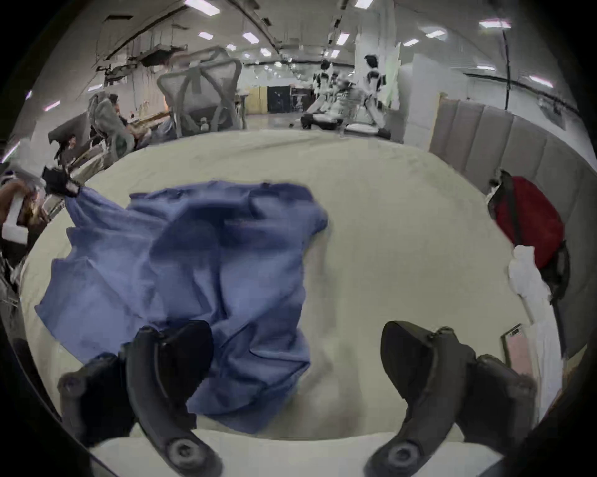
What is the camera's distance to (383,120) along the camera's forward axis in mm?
2066

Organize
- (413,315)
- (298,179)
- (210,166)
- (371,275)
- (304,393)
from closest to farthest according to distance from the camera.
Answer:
(304,393), (413,315), (371,275), (298,179), (210,166)

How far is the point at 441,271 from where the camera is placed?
17.4 cm

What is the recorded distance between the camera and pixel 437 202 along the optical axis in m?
0.303

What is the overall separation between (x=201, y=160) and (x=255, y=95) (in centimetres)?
708.0

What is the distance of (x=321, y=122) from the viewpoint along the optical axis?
9.215ft

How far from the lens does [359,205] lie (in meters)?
0.268

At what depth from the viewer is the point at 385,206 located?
0.271m

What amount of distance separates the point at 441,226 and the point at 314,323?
10.79 inches

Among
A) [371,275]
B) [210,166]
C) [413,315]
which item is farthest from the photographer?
[210,166]

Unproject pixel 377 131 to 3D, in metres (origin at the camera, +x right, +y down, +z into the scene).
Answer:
(1.132, -1.549, 2.087)

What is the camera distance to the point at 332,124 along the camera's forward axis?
2831 millimetres

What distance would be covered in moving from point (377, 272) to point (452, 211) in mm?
285

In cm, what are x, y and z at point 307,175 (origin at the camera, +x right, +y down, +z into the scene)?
(1.7, -12.8, 34.2)

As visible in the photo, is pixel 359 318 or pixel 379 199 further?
pixel 379 199

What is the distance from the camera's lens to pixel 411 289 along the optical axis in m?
0.158

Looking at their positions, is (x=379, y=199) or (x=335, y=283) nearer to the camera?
(x=335, y=283)

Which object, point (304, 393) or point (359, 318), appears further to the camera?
point (359, 318)

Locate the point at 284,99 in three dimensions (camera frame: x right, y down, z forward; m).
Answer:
(-0.492, -5.093, 5.135)

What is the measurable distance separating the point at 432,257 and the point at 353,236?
11.5cm

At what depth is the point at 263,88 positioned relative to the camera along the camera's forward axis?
4916mm

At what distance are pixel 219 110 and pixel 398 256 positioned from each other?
1.240 m

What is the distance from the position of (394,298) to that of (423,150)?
964mm
